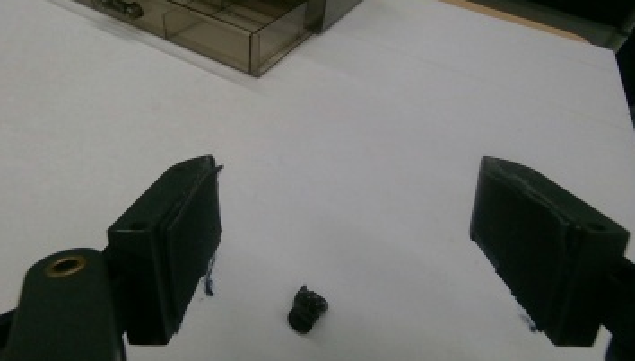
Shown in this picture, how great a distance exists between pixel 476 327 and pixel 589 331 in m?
0.091

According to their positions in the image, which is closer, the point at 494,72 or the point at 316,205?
the point at 316,205

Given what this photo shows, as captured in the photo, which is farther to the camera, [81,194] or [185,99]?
[185,99]

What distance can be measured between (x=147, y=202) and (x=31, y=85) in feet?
0.668

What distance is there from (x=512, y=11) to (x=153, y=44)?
1604mm

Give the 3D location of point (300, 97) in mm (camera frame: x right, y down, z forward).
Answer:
(-11, -53, 251)

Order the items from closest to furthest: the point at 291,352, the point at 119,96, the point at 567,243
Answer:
the point at 567,243 → the point at 291,352 → the point at 119,96

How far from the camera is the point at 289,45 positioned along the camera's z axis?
287 millimetres

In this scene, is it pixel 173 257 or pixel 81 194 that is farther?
pixel 81 194

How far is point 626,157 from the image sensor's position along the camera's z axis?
26.2cm

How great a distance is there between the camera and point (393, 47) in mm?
321

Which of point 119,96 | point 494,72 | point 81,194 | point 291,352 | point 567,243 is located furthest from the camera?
point 494,72

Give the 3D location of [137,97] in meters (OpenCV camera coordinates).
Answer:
(-0.106, -0.049, 0.227)

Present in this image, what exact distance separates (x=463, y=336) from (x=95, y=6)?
0.324 m

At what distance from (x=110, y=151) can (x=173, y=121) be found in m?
0.037

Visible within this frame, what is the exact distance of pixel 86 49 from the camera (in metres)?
0.254

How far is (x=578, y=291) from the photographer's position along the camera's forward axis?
72 mm

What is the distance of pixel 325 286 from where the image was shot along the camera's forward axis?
161 millimetres

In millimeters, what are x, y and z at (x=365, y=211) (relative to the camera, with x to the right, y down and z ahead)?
(23, 15, 193)

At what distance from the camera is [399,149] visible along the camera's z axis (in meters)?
0.229

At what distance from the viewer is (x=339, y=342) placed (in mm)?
146

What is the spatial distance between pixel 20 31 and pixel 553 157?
1.185 ft

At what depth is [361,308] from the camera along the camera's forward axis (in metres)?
0.157
